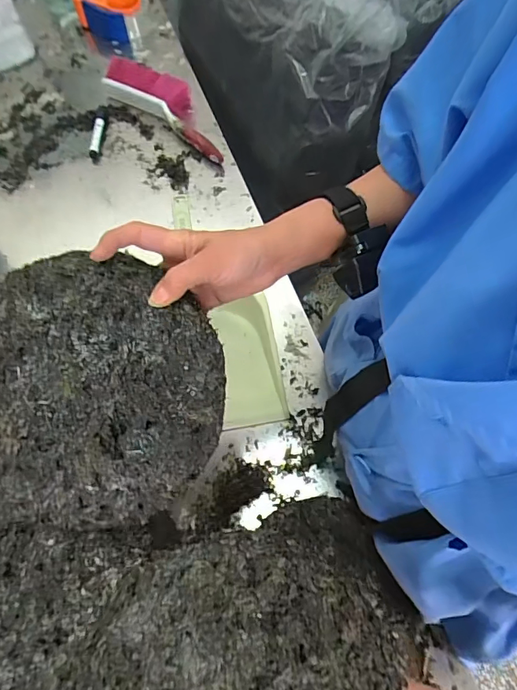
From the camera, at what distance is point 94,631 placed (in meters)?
0.300

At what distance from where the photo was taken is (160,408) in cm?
35.0

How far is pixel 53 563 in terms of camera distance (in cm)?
39.4

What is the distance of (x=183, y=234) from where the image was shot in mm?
356

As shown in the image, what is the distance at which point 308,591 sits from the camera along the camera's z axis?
11.77 inches

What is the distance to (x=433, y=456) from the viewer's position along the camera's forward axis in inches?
11.23

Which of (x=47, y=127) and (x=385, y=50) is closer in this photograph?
(x=385, y=50)

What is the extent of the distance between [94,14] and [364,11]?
592 millimetres

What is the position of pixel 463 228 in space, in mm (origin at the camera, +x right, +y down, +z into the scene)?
(124, -71, 274)

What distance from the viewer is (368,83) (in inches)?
35.01

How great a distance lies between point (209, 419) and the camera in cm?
35.3

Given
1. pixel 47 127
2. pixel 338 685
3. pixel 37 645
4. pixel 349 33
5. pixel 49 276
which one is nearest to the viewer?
pixel 338 685

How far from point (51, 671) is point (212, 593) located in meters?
0.173

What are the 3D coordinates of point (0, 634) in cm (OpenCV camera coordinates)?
(-21.2, 23.8, 37.2)

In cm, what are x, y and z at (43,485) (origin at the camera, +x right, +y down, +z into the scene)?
(-15.8, 10.4, 33.3)

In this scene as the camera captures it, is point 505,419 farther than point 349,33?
No

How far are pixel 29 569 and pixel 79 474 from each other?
129mm

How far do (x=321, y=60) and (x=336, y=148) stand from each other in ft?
0.590

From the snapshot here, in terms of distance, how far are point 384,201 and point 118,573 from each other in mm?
393

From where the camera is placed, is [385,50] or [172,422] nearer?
[172,422]

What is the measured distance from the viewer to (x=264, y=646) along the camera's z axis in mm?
280

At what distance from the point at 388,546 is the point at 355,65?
0.829 m

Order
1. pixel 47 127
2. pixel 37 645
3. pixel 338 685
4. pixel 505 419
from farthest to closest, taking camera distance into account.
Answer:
pixel 47 127 → pixel 37 645 → pixel 338 685 → pixel 505 419
